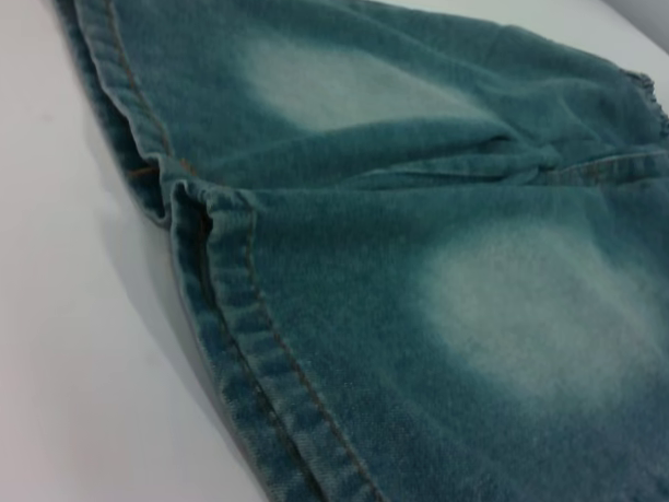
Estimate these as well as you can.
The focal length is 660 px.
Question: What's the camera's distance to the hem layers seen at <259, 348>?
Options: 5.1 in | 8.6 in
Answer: 8.6 in

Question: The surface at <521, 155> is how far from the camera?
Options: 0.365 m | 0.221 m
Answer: 0.365 m

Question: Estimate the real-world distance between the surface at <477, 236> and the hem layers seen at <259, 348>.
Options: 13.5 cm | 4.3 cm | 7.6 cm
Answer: 13.5 cm

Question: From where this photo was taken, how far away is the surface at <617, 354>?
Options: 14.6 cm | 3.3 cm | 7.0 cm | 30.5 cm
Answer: 30.5 cm

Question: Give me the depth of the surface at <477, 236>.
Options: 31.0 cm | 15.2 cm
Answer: 31.0 cm

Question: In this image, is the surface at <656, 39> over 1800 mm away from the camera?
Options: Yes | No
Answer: No

